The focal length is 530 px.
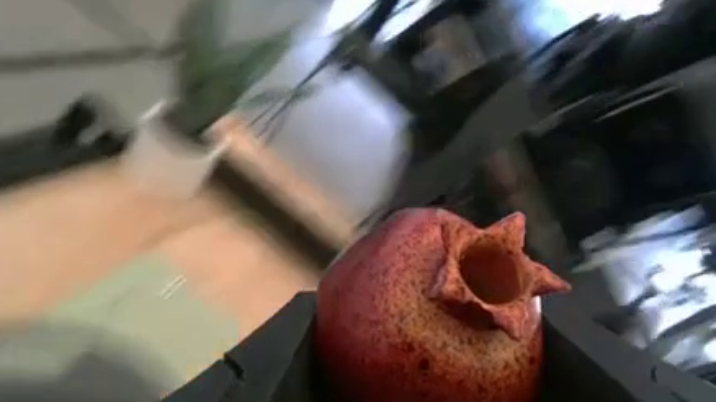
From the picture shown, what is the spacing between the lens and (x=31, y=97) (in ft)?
6.58

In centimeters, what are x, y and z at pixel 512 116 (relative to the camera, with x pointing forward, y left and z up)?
(19.6, -5.8, 3.1)

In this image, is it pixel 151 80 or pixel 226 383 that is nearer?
pixel 226 383

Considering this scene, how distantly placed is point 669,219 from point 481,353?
16.1cm

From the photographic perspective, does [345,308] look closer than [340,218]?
Yes

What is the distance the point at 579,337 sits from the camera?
0.08 meters

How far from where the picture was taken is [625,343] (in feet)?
0.26

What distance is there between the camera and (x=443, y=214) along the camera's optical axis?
0.09 m

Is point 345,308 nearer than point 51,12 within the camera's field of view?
Yes

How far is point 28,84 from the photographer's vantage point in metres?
2.05

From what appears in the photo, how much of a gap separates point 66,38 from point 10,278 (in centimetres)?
239.1

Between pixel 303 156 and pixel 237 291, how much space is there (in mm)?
2337

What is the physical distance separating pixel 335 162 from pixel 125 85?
115.3 centimetres

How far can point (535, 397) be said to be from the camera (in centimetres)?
8.6

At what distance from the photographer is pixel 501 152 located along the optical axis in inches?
8.06

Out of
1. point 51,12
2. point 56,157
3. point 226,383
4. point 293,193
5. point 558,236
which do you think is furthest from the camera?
point 51,12

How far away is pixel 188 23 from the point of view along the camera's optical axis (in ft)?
1.78

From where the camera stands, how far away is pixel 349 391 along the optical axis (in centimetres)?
8.5

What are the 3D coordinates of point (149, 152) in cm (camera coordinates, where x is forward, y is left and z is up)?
(61.3, 23.8, 5.4)

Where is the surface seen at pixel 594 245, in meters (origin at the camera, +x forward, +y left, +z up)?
(0.216, -0.098, -0.019)

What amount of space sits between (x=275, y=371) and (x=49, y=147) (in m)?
0.60

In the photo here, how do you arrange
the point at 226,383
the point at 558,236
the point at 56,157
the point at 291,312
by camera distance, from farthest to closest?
the point at 56,157 > the point at 558,236 > the point at 291,312 > the point at 226,383

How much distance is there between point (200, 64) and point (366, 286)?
532 millimetres
